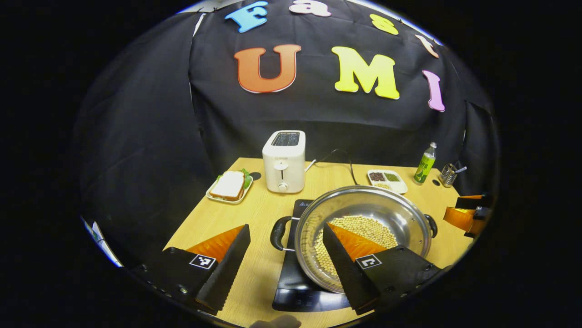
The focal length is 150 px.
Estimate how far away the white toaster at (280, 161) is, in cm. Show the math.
True size: about 11.4 cm
Endpoints: (263, 161), (304, 161)
Size in the image = 304 - 263 = 41 px
Distance from the camera = focal length * true size / size in the image = 150 * 11.4 / 41 = 41.7 cm
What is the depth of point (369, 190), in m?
0.286
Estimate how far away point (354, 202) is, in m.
0.295
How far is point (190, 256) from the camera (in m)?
0.062
